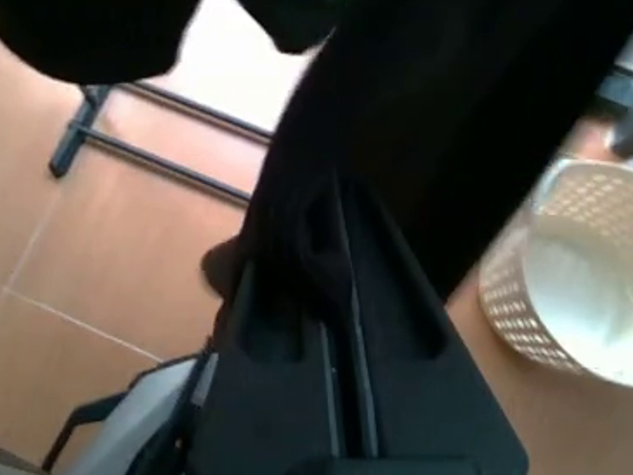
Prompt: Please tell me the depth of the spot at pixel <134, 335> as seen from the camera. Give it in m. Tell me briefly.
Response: 1.30 meters from the camera.

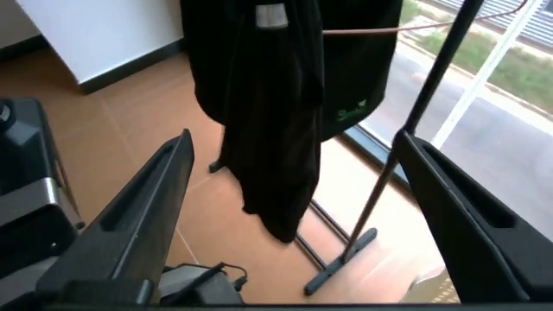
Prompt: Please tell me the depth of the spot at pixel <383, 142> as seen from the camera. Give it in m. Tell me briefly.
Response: 1.49 meters from the camera.

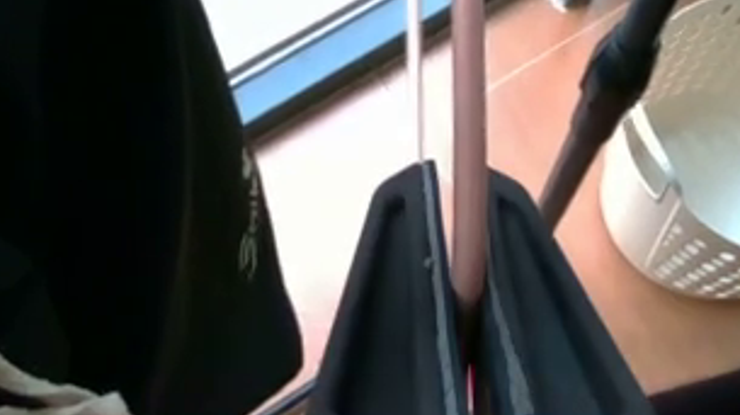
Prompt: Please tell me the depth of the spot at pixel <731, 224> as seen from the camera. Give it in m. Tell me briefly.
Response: 1.22 meters from the camera.

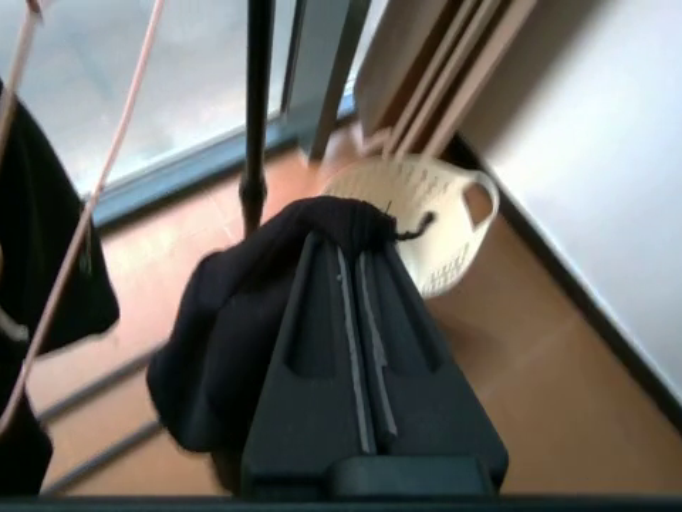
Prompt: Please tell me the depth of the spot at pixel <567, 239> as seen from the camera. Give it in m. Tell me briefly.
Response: 1.47 meters from the camera.

